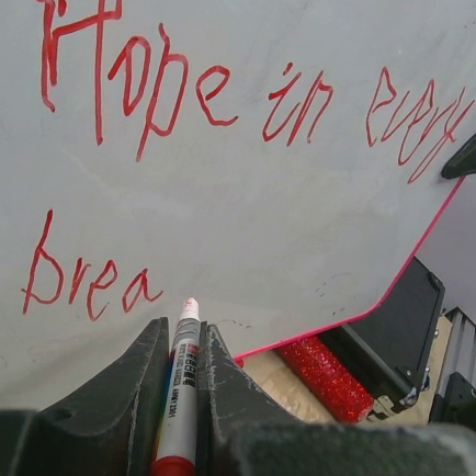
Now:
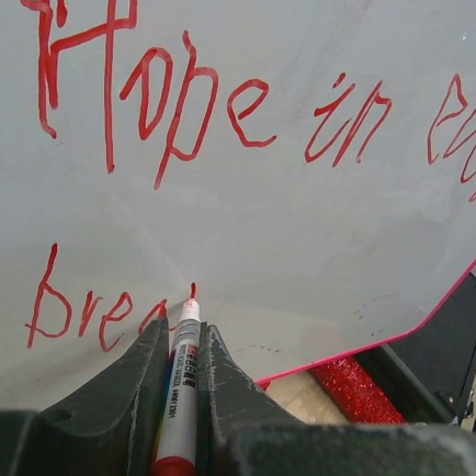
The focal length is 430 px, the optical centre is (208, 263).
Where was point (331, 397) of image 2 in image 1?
[301, 378]
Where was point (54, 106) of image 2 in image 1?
[53, 84]
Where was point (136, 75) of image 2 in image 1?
[121, 59]
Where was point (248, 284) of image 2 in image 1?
[219, 257]
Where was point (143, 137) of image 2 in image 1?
[126, 114]
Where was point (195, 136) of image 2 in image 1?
[170, 114]
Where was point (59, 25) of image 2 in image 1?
[60, 15]
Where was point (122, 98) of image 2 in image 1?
[109, 78]
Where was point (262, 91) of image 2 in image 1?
[224, 76]
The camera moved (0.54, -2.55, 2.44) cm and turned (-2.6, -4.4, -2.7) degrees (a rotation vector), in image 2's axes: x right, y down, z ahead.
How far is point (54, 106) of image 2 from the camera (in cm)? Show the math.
Match in image 1: (53, 84)
Lens distortion: small
Corrected for the turn = (53, 84) rotated by (2.6, 4.4, 2.7) degrees = (96, 59)
Shift in y = 59 - 106 = -47 px
Pixels from centre = 59 - 263 = -204 px
Depth = (focal length × move down - pixels from centre × move ahead) / shift = (430 × (-2.55) - (-204) × 2.44) / (-47) = (-1096.5 - (-497.76)) / (-47) = -598.74 / (-47) = 12.7 cm
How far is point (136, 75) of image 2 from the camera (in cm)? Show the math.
Match in image 1: (121, 59)
Lens distortion: small
Corrected for the turn = (121, 59) rotated by (2.6, 4.4, 2.7) degrees = (164, 34)
Shift in y = 34 - 75 = -41 px
Pixels from centre = 34 - 263 = -229 px
Depth = (focal length × move down - pixels from centre × move ahead) / shift = (430 × (-2.55) - (-229) × 2.44) / (-41) = (-1096.5 - (-558.76)) / (-41) = -537.74 / (-41) = 13.1 cm
